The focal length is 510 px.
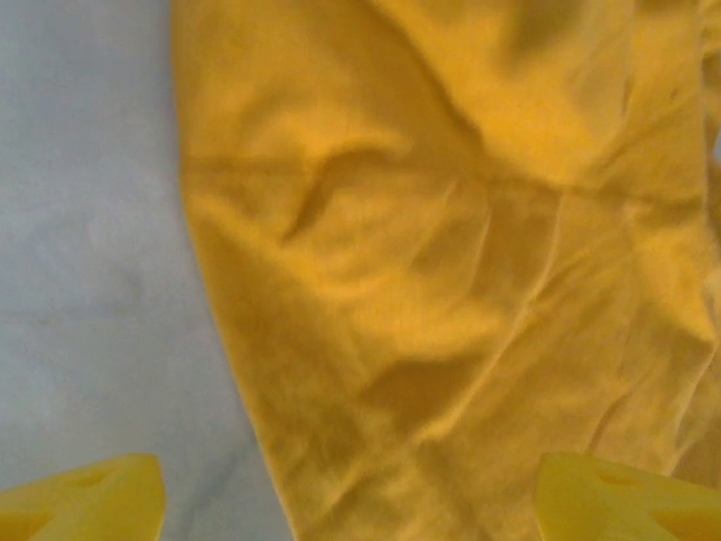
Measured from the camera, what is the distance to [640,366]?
0.539 ft

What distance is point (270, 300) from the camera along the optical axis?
117 mm

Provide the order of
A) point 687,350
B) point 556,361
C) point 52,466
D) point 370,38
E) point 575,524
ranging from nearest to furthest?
point 575,524 → point 52,466 → point 370,38 → point 556,361 → point 687,350

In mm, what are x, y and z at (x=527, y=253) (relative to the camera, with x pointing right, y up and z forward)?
(48, 5, 149)

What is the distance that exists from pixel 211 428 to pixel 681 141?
169 millimetres

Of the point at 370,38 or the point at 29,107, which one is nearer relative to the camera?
the point at 29,107

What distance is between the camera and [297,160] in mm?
120

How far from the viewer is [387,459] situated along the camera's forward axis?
126mm

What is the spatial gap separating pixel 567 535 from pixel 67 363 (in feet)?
0.329

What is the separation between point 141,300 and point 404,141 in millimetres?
74

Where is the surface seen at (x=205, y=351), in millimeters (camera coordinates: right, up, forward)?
(-35, -19, 115)

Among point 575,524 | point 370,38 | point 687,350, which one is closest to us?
point 575,524

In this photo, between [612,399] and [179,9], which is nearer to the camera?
[179,9]

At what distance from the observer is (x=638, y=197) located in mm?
167

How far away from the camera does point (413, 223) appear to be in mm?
130

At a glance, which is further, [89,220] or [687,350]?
[687,350]

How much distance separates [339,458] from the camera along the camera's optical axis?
0.120 meters

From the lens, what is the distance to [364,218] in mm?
124

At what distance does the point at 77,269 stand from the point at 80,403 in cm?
2.8

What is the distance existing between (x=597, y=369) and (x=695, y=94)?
0.095 m

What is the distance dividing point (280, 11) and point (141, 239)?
63mm

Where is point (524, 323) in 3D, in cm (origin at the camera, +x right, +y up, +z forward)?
(4.7, -1.5, 14.8)

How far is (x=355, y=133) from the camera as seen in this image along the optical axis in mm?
125
